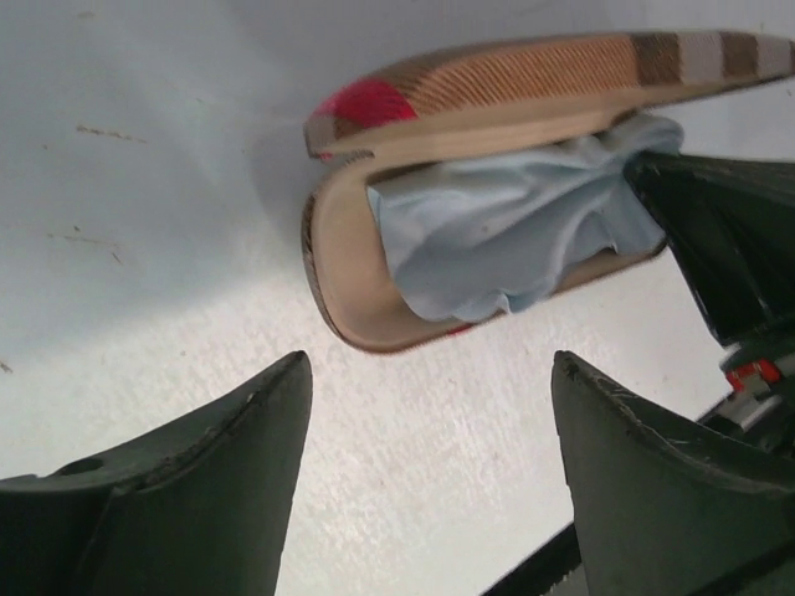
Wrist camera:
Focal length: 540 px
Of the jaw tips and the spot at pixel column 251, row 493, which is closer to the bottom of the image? The spot at pixel column 251, row 493.
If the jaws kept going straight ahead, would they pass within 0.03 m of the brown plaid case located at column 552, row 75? No.
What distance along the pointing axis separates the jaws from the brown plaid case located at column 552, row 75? 2 cm.
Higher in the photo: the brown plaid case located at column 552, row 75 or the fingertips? The brown plaid case located at column 552, row 75.
